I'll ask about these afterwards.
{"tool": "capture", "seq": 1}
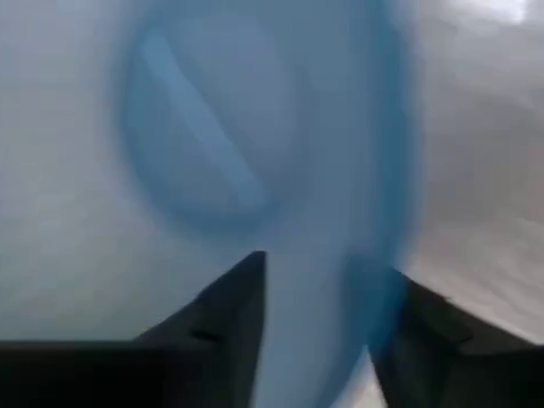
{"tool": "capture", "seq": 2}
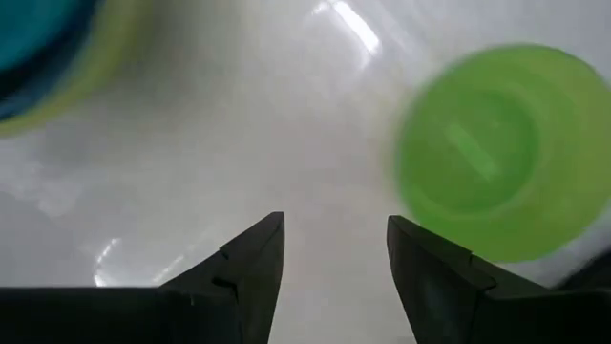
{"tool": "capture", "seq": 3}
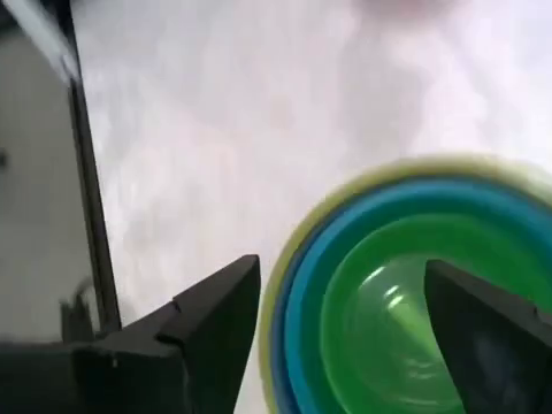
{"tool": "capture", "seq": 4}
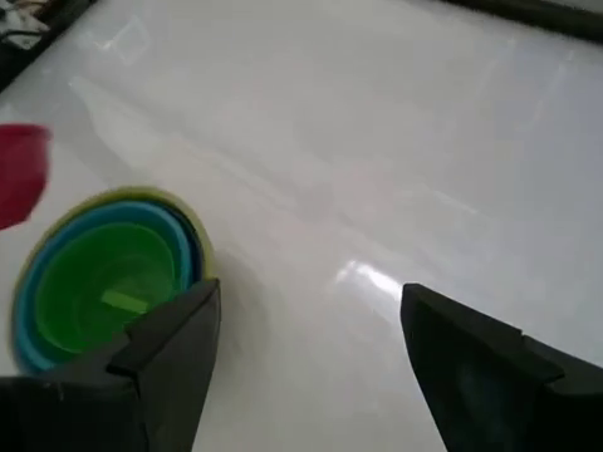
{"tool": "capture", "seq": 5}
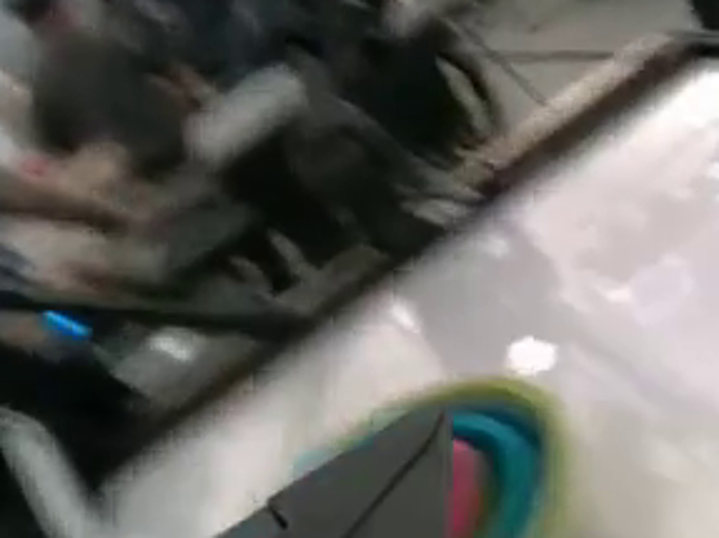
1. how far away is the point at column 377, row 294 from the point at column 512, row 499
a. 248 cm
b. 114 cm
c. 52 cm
c
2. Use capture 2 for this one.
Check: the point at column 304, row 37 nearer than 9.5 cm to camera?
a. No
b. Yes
a
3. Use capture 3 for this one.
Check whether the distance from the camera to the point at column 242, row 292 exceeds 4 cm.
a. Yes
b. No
a
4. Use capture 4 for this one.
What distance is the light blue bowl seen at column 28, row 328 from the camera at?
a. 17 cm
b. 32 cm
b
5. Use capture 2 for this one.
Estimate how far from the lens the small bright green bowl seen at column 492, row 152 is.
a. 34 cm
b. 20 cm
b
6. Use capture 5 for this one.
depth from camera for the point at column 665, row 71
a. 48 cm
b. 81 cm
b
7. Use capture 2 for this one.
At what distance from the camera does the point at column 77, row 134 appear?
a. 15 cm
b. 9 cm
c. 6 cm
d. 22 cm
d
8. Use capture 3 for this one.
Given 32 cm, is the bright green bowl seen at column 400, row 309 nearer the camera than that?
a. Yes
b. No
a
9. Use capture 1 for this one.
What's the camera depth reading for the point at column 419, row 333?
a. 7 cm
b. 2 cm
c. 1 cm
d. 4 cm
a
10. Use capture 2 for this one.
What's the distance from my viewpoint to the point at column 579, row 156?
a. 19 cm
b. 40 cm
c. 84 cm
a
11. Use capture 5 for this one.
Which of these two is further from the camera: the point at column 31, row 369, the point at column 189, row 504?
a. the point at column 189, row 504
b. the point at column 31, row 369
b
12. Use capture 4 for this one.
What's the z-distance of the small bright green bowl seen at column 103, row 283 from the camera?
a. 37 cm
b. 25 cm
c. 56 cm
a
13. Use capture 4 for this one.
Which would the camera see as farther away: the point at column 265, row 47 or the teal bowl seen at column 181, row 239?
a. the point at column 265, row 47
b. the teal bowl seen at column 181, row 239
a
